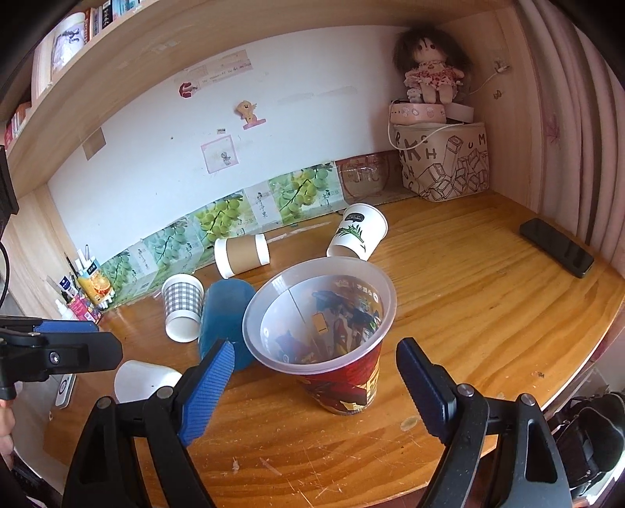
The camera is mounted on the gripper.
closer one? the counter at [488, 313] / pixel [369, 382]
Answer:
Looks like pixel [369, 382].
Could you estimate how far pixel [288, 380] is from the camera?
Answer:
About 22.3 cm from the camera.
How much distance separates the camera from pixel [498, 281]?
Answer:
The depth is 24.1 cm.
